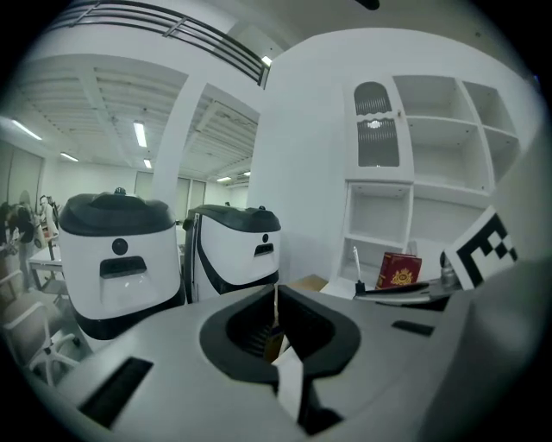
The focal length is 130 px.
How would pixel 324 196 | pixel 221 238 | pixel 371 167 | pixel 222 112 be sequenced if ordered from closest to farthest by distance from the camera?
pixel 371 167, pixel 221 238, pixel 324 196, pixel 222 112

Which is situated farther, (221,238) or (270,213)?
(270,213)

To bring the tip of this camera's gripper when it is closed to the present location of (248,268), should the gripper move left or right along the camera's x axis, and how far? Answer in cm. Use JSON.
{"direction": "left", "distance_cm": 15.0}

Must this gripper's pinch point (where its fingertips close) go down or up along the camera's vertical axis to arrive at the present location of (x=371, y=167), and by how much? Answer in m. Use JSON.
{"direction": "up", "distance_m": 0.283}

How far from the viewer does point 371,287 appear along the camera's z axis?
53.3 cm

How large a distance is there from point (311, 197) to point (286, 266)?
62.5 centimetres

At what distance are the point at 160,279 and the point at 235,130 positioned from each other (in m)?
2.790

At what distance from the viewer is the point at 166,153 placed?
2.843 ft

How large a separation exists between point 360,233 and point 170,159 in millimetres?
1576

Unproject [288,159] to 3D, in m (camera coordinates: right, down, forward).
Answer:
(0.132, -0.568, 1.157)

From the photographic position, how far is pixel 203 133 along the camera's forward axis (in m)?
2.297

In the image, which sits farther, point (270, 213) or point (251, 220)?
point (270, 213)

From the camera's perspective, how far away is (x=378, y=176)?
0.459 metres

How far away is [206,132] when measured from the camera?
89.95 inches

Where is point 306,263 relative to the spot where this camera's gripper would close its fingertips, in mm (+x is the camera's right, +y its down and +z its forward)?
(245, 294, 870)

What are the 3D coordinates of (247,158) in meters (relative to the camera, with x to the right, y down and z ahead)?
(-0.807, -1.813, 3.610)

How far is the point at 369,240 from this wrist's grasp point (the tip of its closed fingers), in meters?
0.568

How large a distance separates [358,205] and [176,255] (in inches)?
41.05

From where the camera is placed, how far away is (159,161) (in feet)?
2.774

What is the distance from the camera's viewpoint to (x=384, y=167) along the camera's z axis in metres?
0.440

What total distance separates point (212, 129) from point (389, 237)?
10.363 ft

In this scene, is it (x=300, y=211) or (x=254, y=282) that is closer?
(x=254, y=282)

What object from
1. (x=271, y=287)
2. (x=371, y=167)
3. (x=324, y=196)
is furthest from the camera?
(x=324, y=196)

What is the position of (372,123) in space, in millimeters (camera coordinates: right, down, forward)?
(471, -466, 454)

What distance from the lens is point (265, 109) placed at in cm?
145.8

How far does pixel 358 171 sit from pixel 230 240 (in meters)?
0.701

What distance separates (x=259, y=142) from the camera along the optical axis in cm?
148.6
